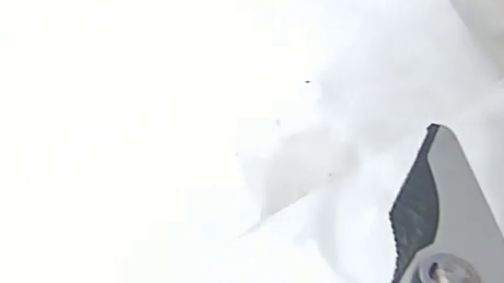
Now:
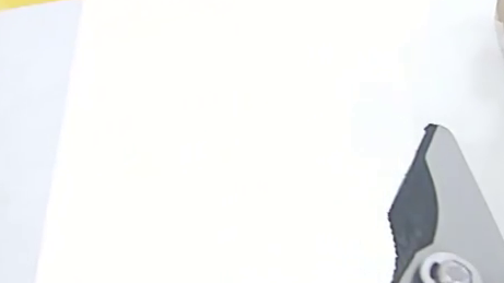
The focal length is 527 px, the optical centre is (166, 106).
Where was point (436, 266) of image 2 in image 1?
on the gripper
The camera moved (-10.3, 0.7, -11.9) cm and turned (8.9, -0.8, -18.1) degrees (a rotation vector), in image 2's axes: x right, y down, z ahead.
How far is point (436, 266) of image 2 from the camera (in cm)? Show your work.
Match in image 1: it moves with the camera, so can't triangulate
Depth by eye ≈ 8.7 cm
